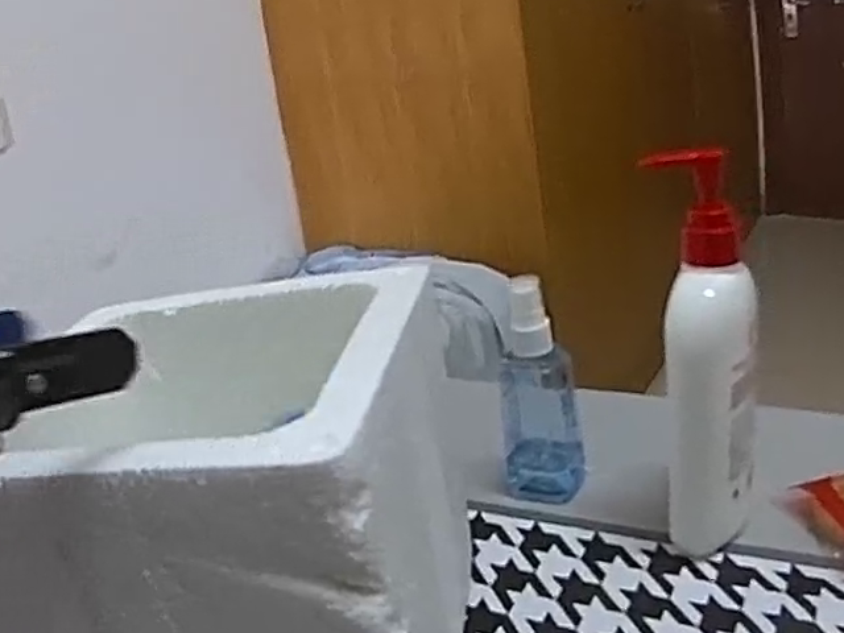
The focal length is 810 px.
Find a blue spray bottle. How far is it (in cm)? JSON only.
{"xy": [542, 439], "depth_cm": 45.8}
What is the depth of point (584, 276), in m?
1.712
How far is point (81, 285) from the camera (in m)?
1.272
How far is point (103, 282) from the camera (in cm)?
131.7
